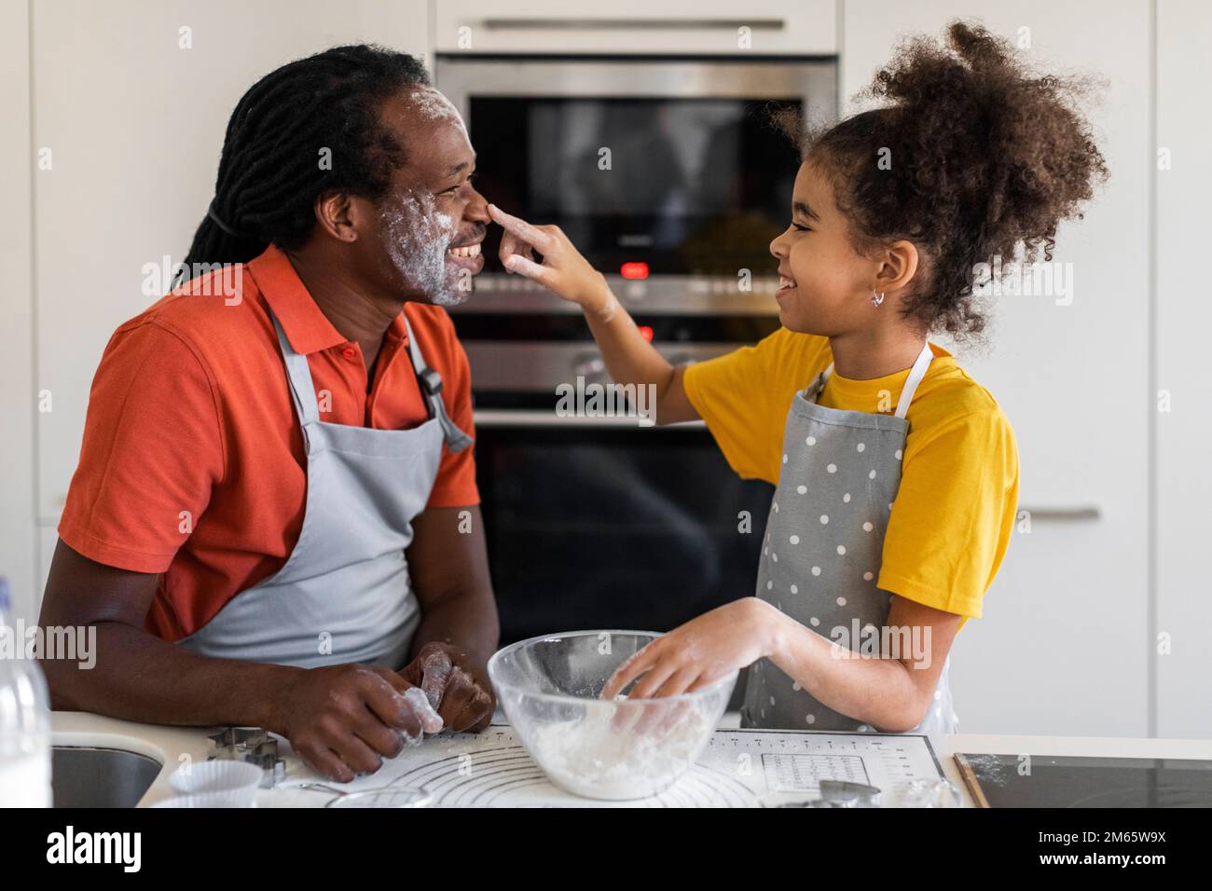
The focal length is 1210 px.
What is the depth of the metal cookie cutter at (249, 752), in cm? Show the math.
Edge pixels: (209, 735), (285, 775)
Physical size across the view ≈ 7.2 cm
Size in the image = √((285 - 209)² + (775 - 735)²) = 86 px
Depth = focal length × physical size / size in the image = 1210 × 7.2 / 86 = 101.3 cm
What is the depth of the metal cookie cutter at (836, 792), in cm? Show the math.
Edge pixels: (779, 805), (876, 805)
Physical size across the view ≈ 7.4 cm
Size in the image = 876 - 779 = 97 px
Depth = focal length × physical size / size in the image = 1210 × 7.4 / 97 = 92.3 cm
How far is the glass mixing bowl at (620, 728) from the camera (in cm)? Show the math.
Edge pixels: (489, 678), (736, 678)
Physical size across the view ≈ 19.0 cm
Size in the image = 736 - 489 = 247 px
Depth = focal length × physical size / size in the image = 1210 × 19.0 / 247 = 93.1 cm
